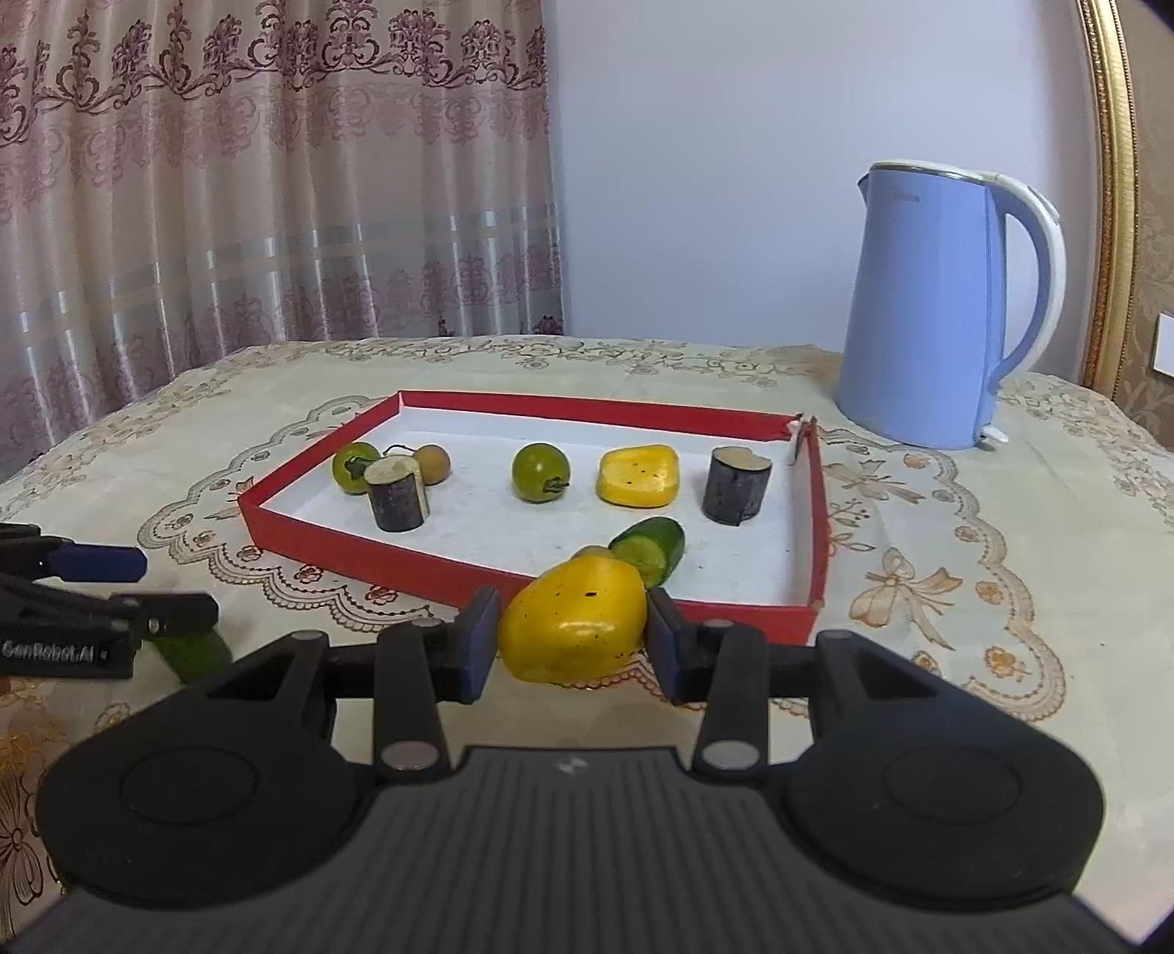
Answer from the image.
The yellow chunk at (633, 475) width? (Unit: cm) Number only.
4.7

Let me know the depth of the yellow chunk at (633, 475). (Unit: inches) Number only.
12.4

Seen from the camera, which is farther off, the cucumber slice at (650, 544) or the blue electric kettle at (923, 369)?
blue electric kettle

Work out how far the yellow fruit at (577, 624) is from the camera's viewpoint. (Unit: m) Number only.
0.119

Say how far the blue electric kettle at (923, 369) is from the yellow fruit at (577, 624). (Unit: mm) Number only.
387

